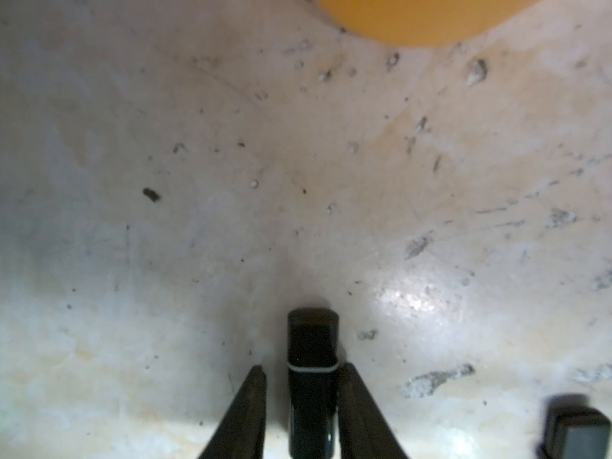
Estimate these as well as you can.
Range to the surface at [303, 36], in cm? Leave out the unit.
6.9

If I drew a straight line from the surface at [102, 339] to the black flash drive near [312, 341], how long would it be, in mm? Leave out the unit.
75

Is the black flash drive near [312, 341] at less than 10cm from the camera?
Yes

